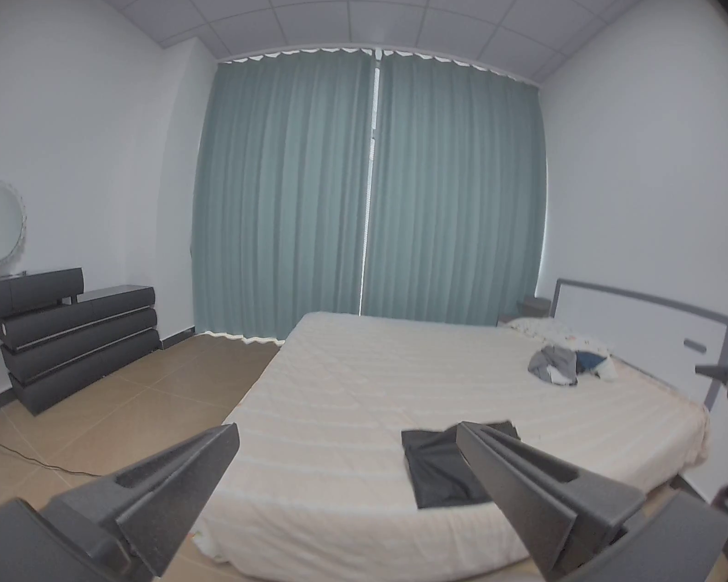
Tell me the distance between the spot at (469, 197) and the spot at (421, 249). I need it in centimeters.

approximately 64.0cm

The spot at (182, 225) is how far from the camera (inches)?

approximately 69.4in

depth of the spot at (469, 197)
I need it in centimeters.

approximately 193.8cm

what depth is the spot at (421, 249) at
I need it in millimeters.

approximately 2003mm

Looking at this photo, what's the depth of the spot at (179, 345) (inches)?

approximately 70.0in

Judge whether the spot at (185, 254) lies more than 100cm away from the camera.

yes

